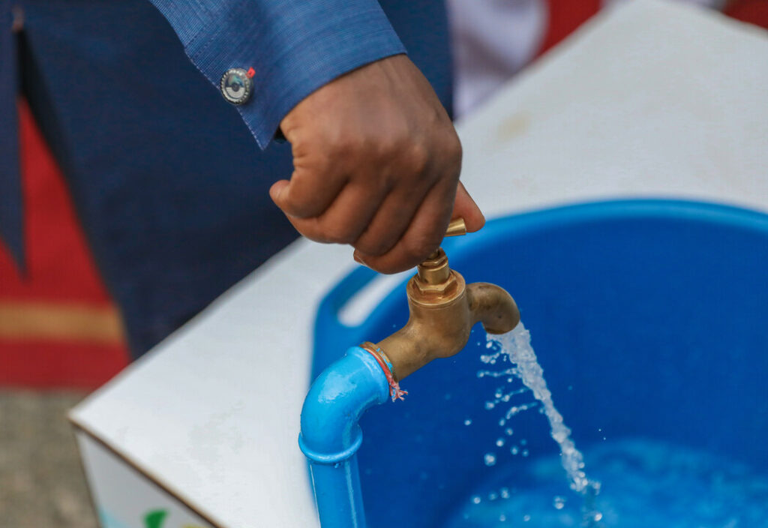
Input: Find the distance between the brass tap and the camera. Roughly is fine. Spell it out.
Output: Sixty-one centimetres
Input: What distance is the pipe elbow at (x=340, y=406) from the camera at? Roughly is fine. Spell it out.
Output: Fifty-nine centimetres
